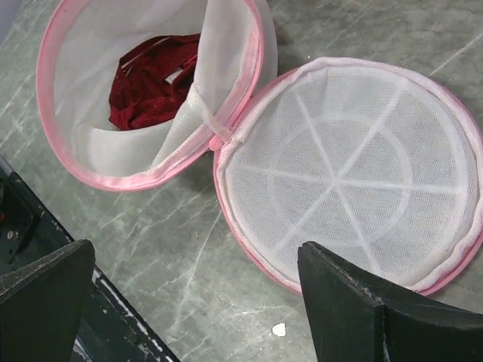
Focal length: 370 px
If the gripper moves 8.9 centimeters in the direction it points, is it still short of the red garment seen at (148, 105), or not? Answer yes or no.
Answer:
Yes.
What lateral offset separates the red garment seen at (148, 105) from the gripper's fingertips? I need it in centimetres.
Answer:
4.2 centimeters left.
